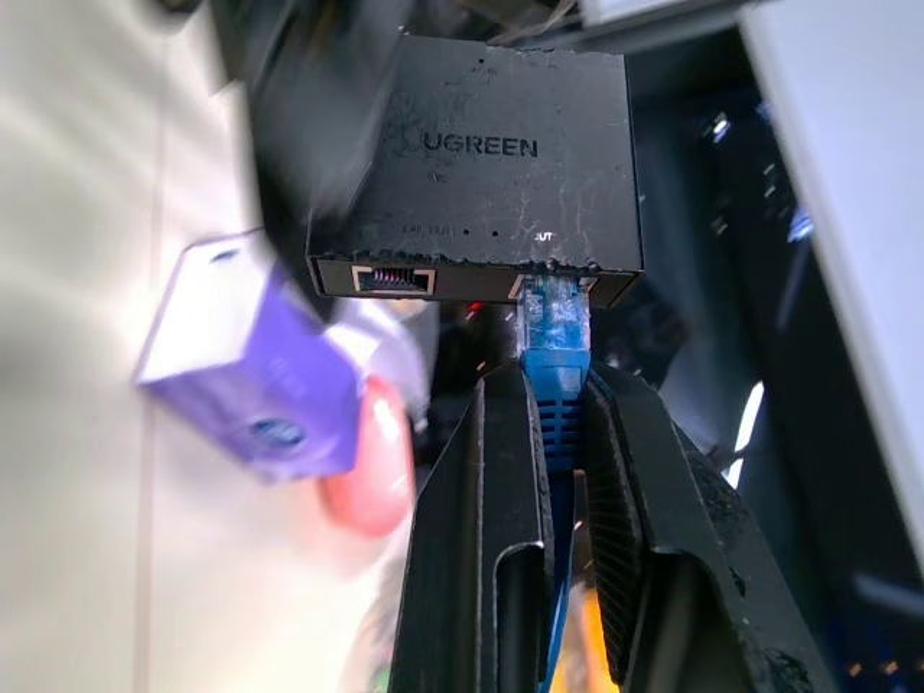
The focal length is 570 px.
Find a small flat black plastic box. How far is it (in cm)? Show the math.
Pixel: (484, 172)
Endpoints: (473, 300), (481, 44)
Apparent size = sqrt((481 - 473)^2 + (300 - 44)^2) = 256 px
True size ≈ 5.2 cm
Distance from the camera = focal length * true size / apparent size = 570 * 5.2 / 256 = 11.6 cm
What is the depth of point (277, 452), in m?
0.323
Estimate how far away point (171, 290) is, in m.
0.306
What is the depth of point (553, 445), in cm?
8.8
